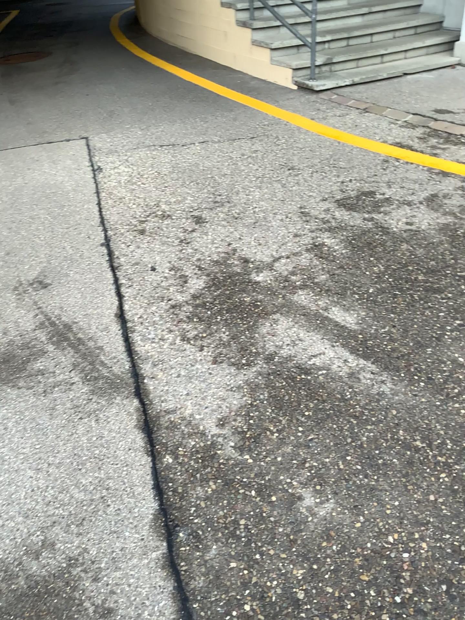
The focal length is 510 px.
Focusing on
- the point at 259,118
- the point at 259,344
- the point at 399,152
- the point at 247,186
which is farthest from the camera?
the point at 259,118

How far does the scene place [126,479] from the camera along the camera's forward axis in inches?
64.4

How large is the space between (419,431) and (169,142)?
301cm

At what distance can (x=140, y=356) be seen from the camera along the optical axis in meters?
2.08

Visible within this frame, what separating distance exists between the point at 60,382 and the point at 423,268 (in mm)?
1704

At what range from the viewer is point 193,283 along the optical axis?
2.46m

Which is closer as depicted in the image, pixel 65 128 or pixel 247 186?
pixel 247 186

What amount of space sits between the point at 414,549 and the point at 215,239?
181cm

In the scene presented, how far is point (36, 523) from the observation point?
1.54 m

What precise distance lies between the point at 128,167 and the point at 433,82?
3126 millimetres

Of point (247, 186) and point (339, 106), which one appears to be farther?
point (339, 106)

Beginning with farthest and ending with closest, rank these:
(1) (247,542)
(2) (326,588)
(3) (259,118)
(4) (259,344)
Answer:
1. (3) (259,118)
2. (4) (259,344)
3. (1) (247,542)
4. (2) (326,588)

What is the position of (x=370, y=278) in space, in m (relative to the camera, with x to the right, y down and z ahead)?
(0.65, -0.12, 2.41)

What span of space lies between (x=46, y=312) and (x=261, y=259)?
1067 mm

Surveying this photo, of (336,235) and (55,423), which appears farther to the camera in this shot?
(336,235)

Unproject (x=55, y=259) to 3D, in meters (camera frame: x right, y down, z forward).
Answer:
(-0.93, -0.23, 2.72)

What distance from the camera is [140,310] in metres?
2.32

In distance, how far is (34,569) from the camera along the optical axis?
1.43m

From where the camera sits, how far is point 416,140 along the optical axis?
3.75m

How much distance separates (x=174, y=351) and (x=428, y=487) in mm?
1056

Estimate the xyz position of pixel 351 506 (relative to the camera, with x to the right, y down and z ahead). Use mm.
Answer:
(352, 597, 1510)

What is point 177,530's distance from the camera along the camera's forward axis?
149cm

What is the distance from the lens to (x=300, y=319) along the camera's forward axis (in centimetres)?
220
